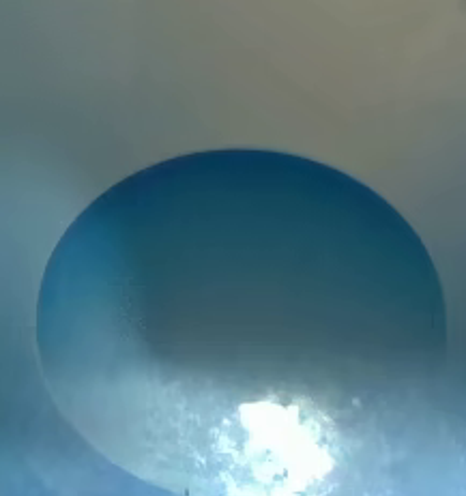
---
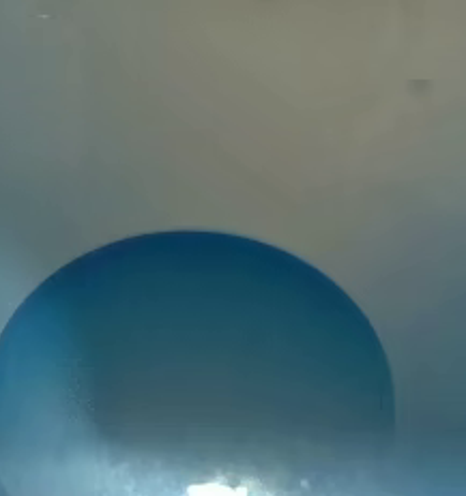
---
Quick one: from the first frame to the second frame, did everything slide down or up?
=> Down
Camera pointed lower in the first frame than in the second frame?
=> Yes
